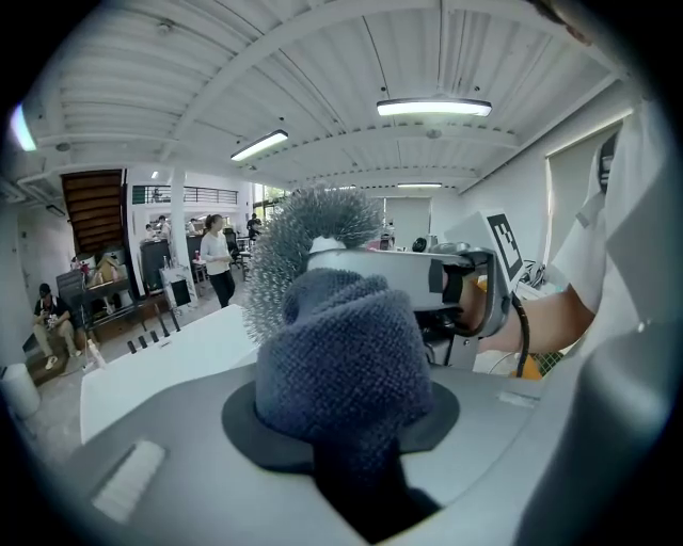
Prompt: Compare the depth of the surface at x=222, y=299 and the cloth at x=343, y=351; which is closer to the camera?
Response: The cloth at x=343, y=351, it seems.

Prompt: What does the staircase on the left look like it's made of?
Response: It looks like it's made of brown wood.

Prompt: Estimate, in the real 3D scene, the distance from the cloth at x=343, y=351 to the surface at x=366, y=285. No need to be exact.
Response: Around 26 millimeters, point to point.

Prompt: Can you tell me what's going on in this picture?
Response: A wide fisheye view shows a dark bluish-grey cloth and a round, spiky grey object close to the camera, with a bright room and several people in the background.

